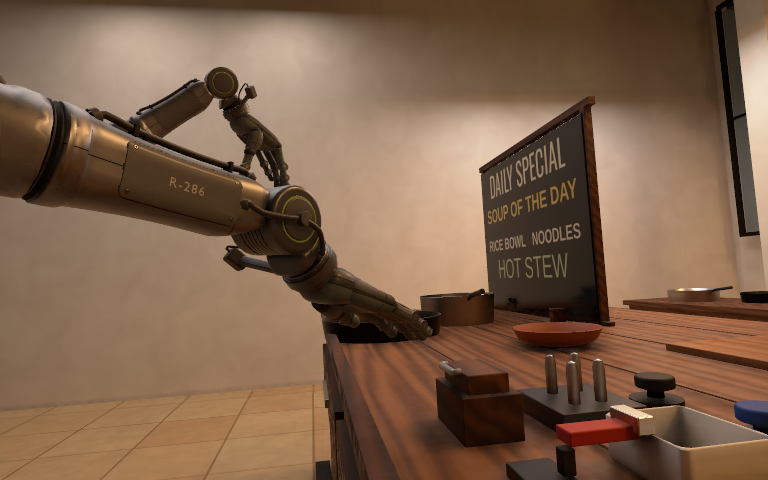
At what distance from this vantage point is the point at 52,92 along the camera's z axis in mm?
4693

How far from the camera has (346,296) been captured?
544 mm

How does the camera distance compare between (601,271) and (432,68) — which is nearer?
(601,271)

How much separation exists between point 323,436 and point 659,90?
5518mm

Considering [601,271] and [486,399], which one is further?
[601,271]

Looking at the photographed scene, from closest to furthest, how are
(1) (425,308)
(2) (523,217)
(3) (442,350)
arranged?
(3) (442,350), (1) (425,308), (2) (523,217)

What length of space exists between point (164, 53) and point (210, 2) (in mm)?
738

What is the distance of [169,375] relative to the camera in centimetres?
463.8

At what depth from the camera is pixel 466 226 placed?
17.143 feet

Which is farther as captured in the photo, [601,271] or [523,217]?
[523,217]

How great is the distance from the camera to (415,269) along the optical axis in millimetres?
5098

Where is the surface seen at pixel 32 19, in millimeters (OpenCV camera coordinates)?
(-3515, -2205, 4722)

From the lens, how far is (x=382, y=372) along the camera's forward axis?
1.071m

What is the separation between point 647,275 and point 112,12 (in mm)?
6505

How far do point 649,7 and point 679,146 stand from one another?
1.761 meters

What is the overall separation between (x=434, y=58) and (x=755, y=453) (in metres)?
5.399

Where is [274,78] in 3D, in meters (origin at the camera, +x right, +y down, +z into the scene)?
(-1.169, -1.724, 5.040)

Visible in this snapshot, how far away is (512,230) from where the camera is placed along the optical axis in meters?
2.375

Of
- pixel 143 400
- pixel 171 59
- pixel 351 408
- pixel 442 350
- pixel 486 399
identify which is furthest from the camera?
pixel 171 59

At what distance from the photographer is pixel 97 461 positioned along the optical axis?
2.972 meters

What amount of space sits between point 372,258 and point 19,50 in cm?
407.5

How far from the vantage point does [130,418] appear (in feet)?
12.866

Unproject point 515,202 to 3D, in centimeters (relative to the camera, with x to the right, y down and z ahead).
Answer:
(64.8, -18.5, 232.8)
